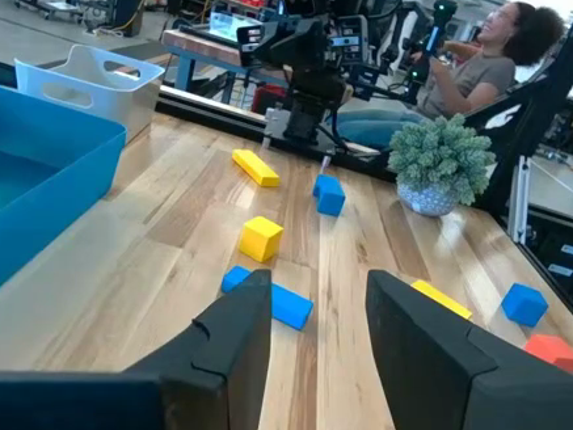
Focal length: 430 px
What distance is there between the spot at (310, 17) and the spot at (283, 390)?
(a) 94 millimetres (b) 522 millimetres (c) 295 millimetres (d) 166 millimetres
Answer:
(b)
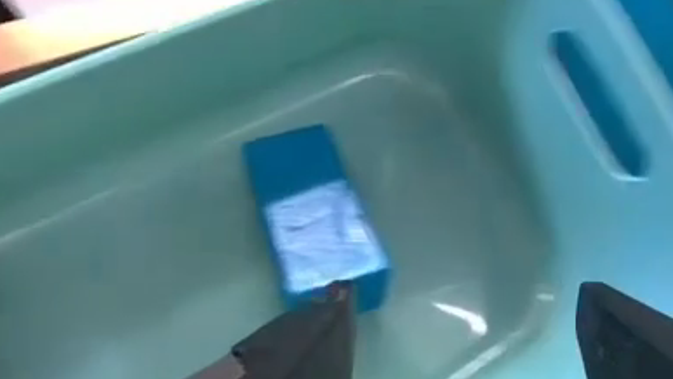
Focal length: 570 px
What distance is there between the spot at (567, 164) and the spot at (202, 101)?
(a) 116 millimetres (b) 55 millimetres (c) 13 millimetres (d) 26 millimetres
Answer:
(a)
